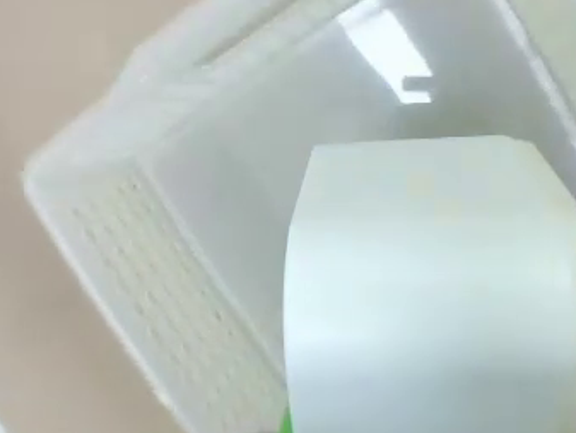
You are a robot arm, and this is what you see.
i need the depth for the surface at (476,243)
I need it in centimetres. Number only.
8.0
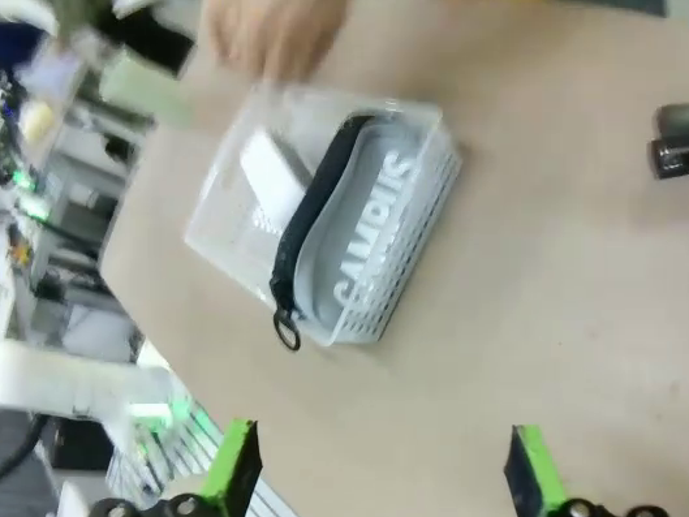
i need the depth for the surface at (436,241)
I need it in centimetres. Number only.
43.6
